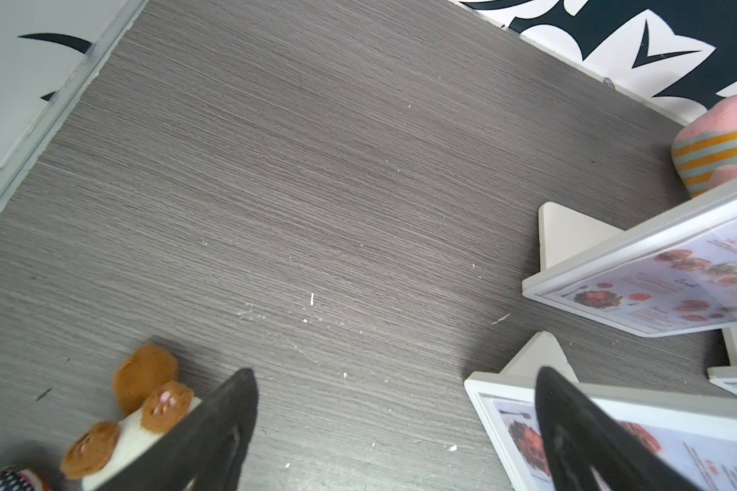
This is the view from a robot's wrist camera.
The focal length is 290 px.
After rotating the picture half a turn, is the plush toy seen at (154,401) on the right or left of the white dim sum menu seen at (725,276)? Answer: Right.
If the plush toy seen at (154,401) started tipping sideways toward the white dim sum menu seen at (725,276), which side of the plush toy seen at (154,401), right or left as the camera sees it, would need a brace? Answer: Right.
